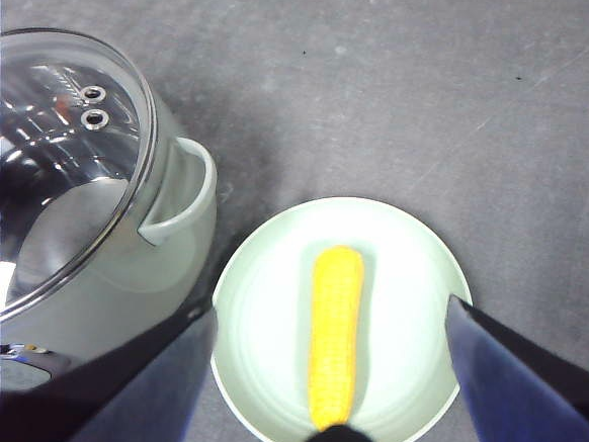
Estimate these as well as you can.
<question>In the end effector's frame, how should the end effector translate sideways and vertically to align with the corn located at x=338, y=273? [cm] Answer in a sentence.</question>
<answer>Go 0.5 cm right and 9.1 cm down.</answer>
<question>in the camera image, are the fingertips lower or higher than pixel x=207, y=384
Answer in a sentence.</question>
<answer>In the camera image, the fingertips appear higher than pixel x=207, y=384.</answer>
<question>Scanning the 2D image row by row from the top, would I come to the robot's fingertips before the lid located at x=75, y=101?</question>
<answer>No.</answer>
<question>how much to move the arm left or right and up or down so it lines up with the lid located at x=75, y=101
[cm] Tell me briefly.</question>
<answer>Approximately 21.4 cm left and 2.5 cm up.</answer>
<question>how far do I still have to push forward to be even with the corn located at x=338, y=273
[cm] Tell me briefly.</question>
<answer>19.1 cm along the approach axis.</answer>
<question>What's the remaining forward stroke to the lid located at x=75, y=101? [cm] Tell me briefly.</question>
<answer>Approx. 27.9 cm.</answer>
